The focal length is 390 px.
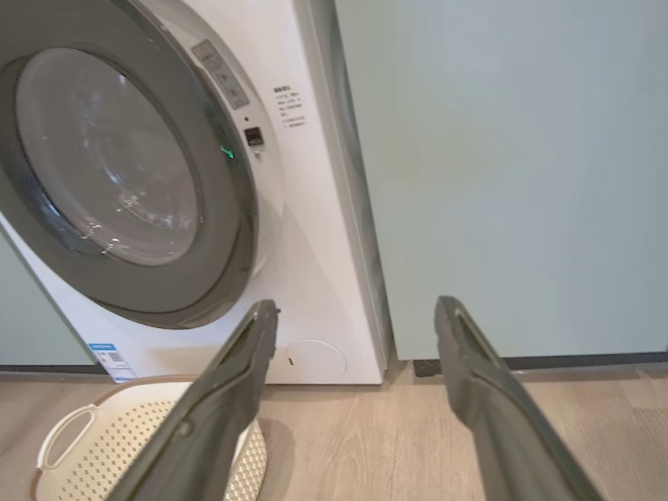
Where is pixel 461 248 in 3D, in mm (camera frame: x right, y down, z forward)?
(176, -2, 527)

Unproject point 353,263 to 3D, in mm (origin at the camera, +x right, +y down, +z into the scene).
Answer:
(28, 19, 565)

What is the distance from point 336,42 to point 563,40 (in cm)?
23.9

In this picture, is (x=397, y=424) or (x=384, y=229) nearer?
(x=384, y=229)

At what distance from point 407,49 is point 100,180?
50.1cm

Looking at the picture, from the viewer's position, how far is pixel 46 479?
543mm

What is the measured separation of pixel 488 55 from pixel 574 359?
491mm

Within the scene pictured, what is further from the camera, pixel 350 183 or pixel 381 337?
pixel 381 337

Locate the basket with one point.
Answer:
[122, 454]

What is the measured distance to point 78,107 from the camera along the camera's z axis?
1.800 ft

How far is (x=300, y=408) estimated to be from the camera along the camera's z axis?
72.2 centimetres

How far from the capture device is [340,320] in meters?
0.63

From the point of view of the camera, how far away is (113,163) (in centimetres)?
58.9

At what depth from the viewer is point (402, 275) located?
1.861 feet

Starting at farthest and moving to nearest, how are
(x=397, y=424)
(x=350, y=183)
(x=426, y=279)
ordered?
1. (x=397, y=424)
2. (x=426, y=279)
3. (x=350, y=183)

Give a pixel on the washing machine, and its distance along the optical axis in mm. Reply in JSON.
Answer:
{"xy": [313, 232], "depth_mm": 549}

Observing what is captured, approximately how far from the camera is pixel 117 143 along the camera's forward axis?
0.56m

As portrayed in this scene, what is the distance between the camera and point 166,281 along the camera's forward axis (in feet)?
2.05

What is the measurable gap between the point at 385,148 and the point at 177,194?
31.1 centimetres
